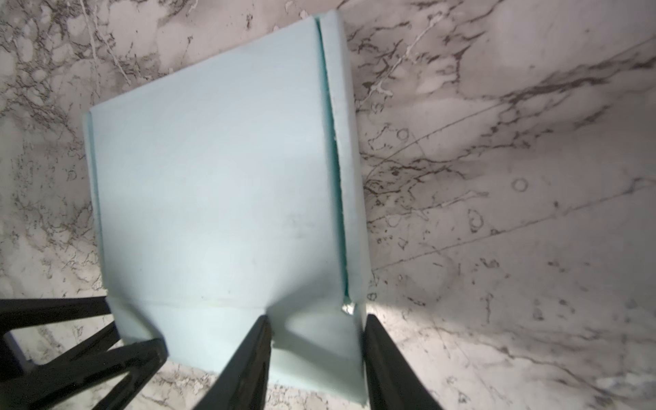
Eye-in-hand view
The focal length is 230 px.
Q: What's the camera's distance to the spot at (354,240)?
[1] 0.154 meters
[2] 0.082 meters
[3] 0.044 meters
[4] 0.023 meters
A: 2
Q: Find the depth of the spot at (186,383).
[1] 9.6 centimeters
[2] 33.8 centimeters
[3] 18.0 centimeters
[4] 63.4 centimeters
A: 3
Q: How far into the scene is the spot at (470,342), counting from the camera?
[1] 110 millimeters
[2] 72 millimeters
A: 1
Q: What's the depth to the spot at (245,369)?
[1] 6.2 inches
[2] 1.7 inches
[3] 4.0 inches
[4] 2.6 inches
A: 4
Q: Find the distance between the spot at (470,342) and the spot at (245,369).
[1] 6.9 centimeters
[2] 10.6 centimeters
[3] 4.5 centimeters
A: 2
